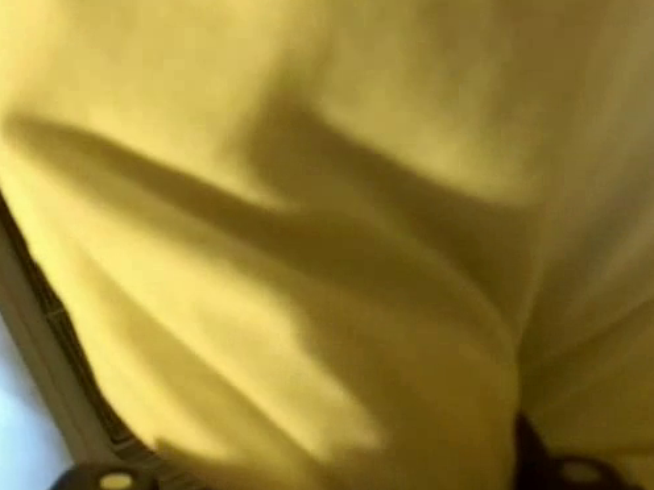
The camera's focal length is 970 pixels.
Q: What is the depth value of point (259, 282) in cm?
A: 11.4
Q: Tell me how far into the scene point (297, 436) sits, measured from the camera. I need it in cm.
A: 11.5
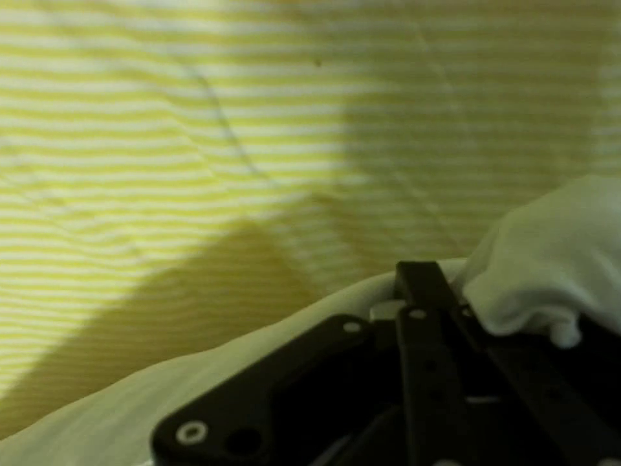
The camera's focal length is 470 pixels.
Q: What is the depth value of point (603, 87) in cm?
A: 17.1
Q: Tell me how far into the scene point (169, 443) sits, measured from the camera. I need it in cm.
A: 8.4
